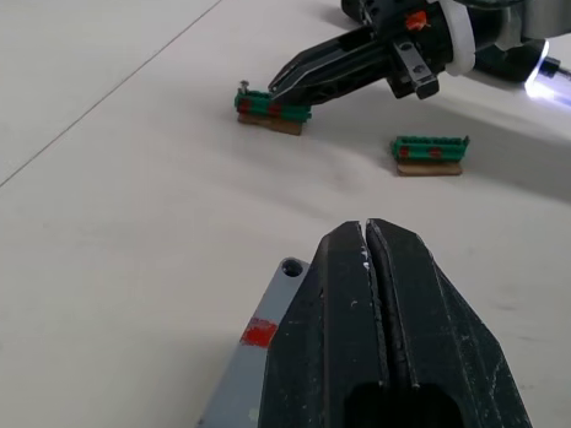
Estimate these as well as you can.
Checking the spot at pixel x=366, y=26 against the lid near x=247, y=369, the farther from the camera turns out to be the spot at pixel x=366, y=26.
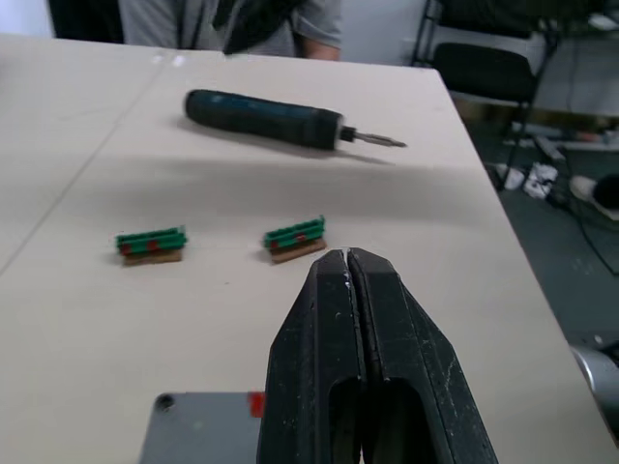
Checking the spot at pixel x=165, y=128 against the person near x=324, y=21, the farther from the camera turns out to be the person near x=324, y=21.
